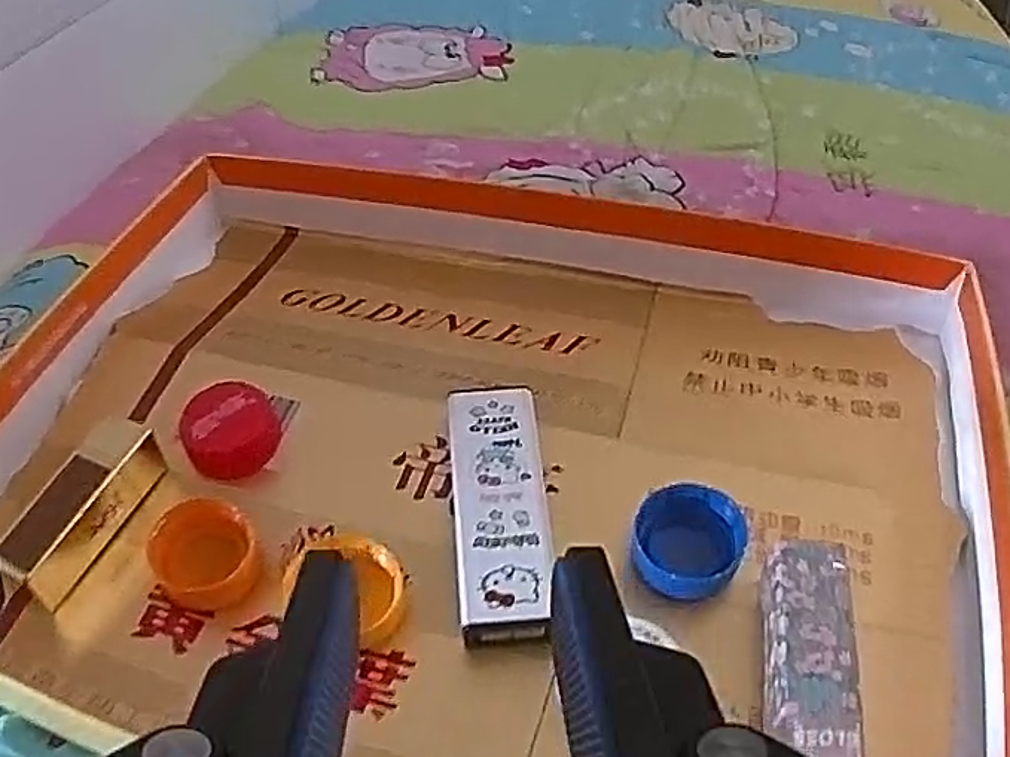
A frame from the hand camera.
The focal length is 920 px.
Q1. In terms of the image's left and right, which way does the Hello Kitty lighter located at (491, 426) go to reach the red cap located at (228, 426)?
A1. Left

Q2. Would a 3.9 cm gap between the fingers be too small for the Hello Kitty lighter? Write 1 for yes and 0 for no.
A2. 0

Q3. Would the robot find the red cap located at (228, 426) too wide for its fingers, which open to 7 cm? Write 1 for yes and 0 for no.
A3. 0

